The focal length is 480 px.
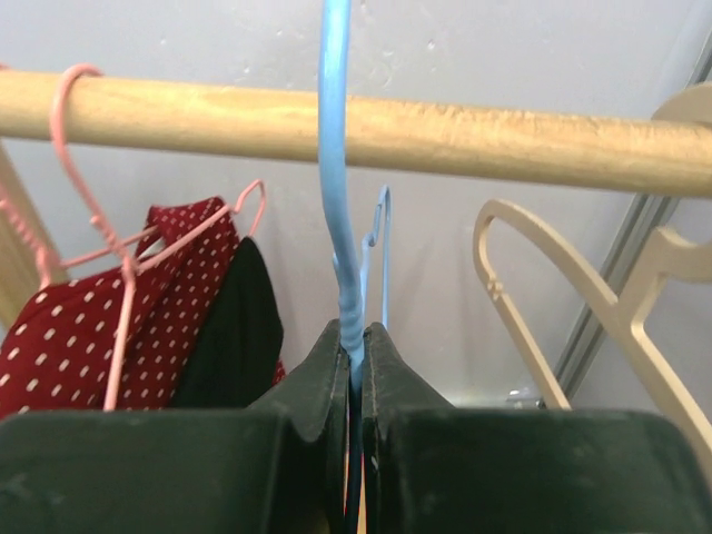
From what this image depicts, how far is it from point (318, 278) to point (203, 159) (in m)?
0.19

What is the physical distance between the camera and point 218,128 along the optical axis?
0.19m

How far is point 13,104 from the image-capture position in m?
0.20

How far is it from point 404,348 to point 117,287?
1.512ft

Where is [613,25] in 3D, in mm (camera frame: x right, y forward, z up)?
(231, 426, 217)

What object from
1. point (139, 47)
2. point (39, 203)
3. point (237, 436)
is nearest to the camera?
point (237, 436)

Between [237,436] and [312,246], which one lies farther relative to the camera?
[312,246]

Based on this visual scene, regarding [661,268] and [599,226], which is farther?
[599,226]

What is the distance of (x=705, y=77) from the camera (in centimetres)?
44.4

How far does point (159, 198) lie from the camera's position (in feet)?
1.66

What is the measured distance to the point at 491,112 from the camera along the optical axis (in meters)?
0.18

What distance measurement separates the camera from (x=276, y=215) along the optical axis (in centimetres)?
53.0

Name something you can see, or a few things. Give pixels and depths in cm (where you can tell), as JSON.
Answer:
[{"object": "blue hanger", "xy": [334, 167]}, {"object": "wooden rod", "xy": [455, 128], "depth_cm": 18.3}]

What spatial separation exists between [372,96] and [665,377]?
34.4 centimetres

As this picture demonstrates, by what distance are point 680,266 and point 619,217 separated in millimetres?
404

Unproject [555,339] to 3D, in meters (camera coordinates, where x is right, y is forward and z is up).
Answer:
(0.292, 0.696, -0.107)

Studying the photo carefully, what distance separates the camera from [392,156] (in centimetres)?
18.9

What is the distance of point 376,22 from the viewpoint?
415 mm
